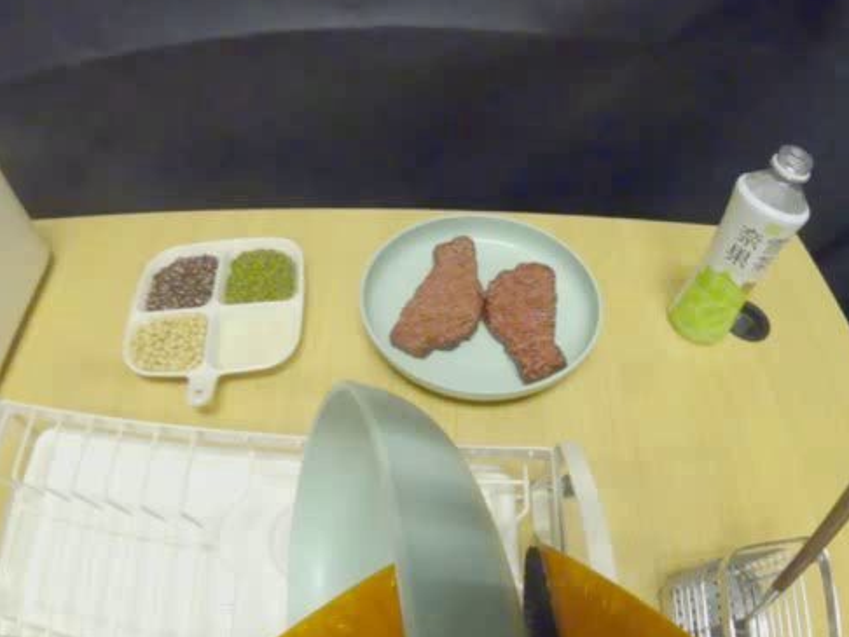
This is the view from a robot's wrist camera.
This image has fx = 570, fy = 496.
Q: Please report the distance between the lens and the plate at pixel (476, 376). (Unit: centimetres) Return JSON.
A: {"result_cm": 44.3}
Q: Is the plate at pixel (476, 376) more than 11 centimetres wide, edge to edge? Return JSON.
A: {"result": true}
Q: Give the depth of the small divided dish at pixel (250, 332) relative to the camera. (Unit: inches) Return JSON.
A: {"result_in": 17.6}
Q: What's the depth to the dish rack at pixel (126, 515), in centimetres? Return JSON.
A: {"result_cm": 31.5}
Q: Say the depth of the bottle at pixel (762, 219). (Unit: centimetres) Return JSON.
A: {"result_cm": 36.5}
